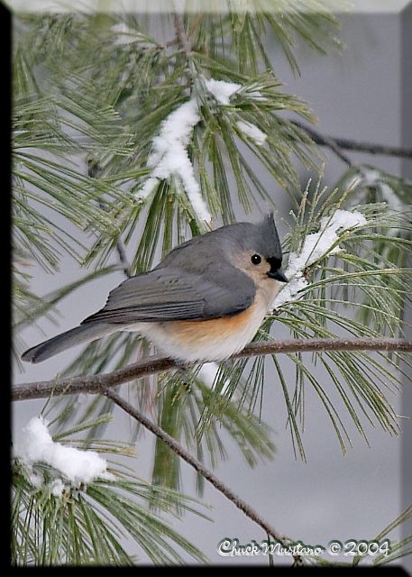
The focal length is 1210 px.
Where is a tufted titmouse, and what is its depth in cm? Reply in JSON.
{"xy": [191, 297], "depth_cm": 61.0}
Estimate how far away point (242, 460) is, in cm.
60.6
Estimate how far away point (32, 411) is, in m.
0.602
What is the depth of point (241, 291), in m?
0.609
